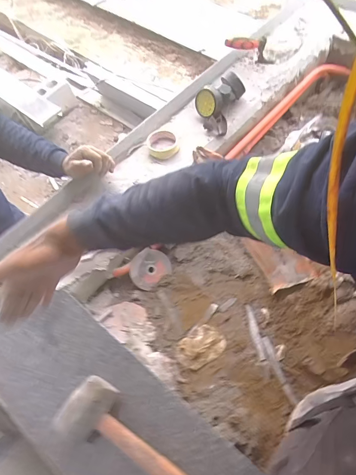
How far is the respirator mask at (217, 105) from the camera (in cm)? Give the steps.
Opposite edges: (231, 71), (205, 129)
Actual size ≈ 17.4 cm
Size in the image = √((231 − 205)² + (129 − 71)²) = 64 px
Focal length ≈ 320 px
Depth = focal length × actual size / size in the image = 320 × 17.4 / 64 = 87.0 cm
